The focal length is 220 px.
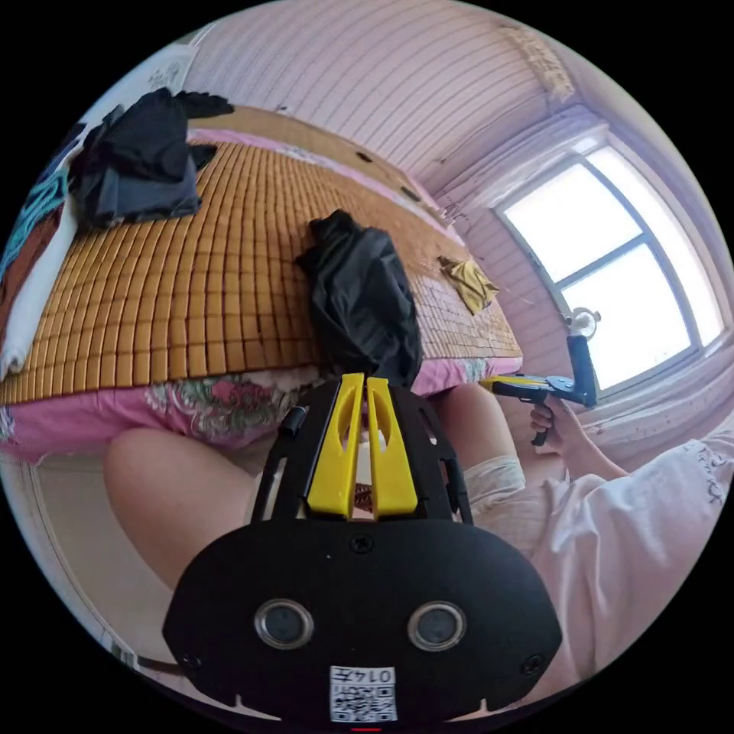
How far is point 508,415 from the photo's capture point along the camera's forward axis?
5.443ft

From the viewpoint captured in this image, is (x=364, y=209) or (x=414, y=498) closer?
(x=414, y=498)

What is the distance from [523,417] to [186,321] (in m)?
2.094

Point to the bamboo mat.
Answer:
(176, 306)

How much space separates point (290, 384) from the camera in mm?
271

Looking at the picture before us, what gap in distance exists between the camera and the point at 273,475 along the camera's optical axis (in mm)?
67

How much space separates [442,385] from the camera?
1.700 ft

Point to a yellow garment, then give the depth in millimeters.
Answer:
[468, 281], 767 millimeters

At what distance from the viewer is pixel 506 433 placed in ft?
1.303

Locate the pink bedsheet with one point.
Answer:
(92, 420)

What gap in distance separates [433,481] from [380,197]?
1.048 meters

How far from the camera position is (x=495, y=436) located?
1.265ft

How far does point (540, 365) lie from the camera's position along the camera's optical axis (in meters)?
1.433

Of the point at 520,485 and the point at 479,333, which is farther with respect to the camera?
the point at 479,333

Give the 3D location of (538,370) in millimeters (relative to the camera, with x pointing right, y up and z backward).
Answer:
(1386, 38, -1452)

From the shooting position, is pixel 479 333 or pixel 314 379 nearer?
pixel 314 379

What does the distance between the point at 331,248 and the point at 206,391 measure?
0.282 m

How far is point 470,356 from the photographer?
0.626 metres

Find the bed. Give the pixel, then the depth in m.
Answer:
(229,275), 0.254 m

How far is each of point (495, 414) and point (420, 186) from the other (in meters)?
2.023

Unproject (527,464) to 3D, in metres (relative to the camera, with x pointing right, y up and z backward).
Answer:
(1.184, -0.673, -1.284)

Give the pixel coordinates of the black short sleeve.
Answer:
(359, 294)
